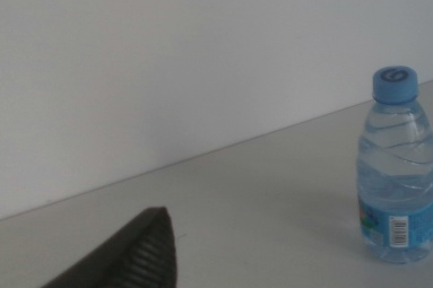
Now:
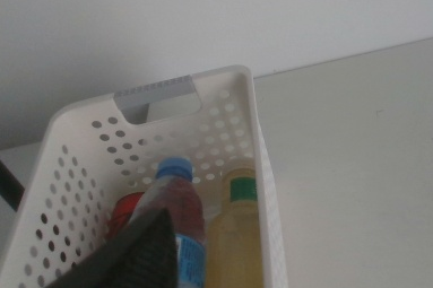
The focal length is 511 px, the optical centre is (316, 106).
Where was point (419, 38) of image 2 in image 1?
[231, 147]
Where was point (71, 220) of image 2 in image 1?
out of view
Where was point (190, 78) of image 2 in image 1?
out of view
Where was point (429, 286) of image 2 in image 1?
out of view
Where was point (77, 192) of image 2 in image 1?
out of view
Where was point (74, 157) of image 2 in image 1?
out of view
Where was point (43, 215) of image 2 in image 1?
out of view
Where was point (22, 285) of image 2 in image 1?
out of view
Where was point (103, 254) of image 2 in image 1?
on the gripper
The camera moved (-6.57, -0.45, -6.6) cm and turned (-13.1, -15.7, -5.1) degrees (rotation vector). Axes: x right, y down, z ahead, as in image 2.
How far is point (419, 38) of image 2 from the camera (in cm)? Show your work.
Match in image 1: (231, 147)
Lens distortion: small
Corrected for the turn = (231, 147) rotated by (13.1, 15.7, 5.1) degrees = (374, 28)
Disparity in x = 374 - 419 = -45 px
Pixels from centre = 374 - 316 = 58 px
Depth = (focal length * move right - pixels from centre * move ahead) / disparity = (511 * (-6.57) - 58 * (-6.6)) / (-45) = (-3357.27 - (-382.8)) / (-45) = -2974.47 / (-45) = 66.1 cm
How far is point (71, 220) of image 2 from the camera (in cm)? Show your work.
Match in image 1: out of view, so can't triangulate
Depth by eye: about 42.6 cm
